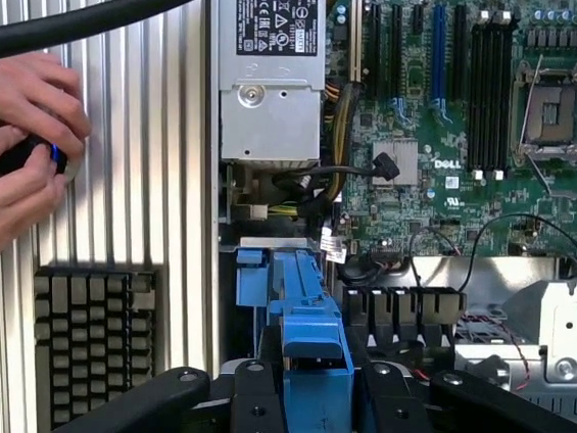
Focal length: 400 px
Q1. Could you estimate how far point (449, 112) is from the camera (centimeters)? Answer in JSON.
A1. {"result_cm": 40.5}

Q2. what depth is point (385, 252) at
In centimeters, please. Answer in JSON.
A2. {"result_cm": 41.0}

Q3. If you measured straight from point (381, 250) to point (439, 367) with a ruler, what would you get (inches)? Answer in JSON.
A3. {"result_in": 4.9}

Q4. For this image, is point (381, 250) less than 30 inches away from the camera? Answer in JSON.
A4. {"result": true}

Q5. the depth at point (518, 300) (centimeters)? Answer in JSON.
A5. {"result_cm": 36.6}

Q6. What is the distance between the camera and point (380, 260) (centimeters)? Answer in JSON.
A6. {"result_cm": 40.7}

